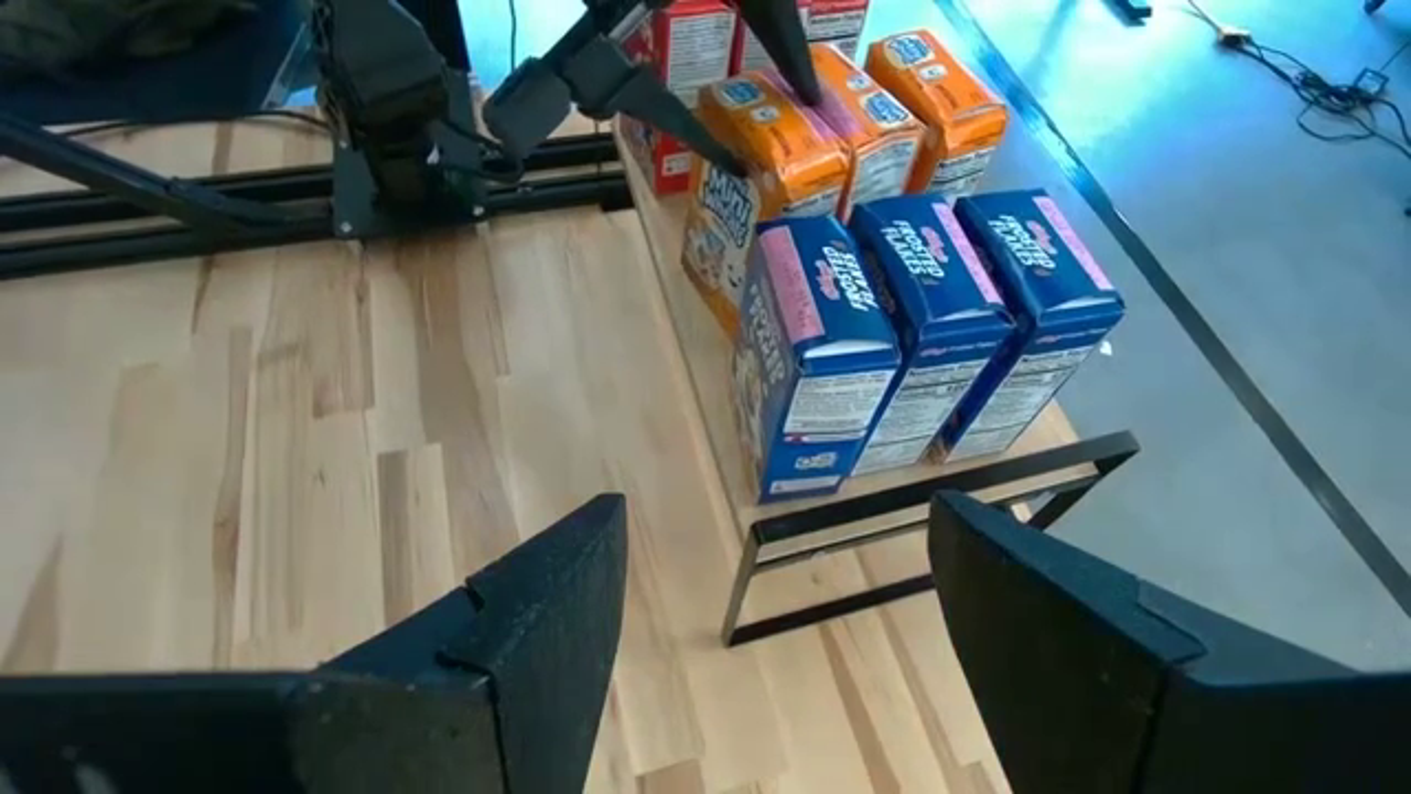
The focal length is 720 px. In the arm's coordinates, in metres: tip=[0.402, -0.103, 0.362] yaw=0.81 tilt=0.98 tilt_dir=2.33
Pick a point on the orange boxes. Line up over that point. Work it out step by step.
Orange boxes: pixel (819, 133)
Where the gripper would land: below the picture
Gap right in the picture ≈ 0.040 m
Gap up in the picture ≈ 0.234 m
Picture right, in the arm's axes = (cos(yaw), sin(yaw)) = (cos(0.81), sin(0.81)) = (0.689, 0.724)
Picture up, in the arm's axes = (-sin(yaw), cos(yaw)) = (-0.724, 0.689)
Move = gap right × picture right + gap up × picture up = 0.040 × (0.689, 0.724) + 0.234 × (-0.724, 0.689) = (-0.142, 0.190) m
New position = tip + move = (0.402, -0.103) + (-0.142, 0.190) = (0.260, 0.087) m
Length of the move = √((-0.142)² + 0.190²) = 0.237 m
Lined up before the move (within 0.02 m)? 0.237 ≥ 0.02, so no
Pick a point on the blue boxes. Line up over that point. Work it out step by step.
Blue boxes: pixel (927, 331)
Where the gripper would land: below the picture
Gap right in the picture ≈ 0.073 m
Gap up in the picture ≈ 0.126 m
Picture right, in the arm's axes = (cos(yaw), sin(yaw)) = (cos(0.81), sin(0.81)) = (0.689, 0.724)
Picture up, in the arm's axes = (-sin(yaw), cos(yaw)) = (-0.724, 0.689)
Move = gap right × picture right + gap up × picture up = 0.073 × (0.689, 0.724) + 0.126 × (-0.724, 0.689) = (-0.041, 0.140) m
New position = tip + move = (0.402, -0.103) + (-0.041, 0.140) = (0.361, 0.037) m
Length of the move = √((-0.041)² + 0.140²) = 0.146 m
Lined up before the move (within 0.02 m)? 0.146 ≥ 0.02, so no
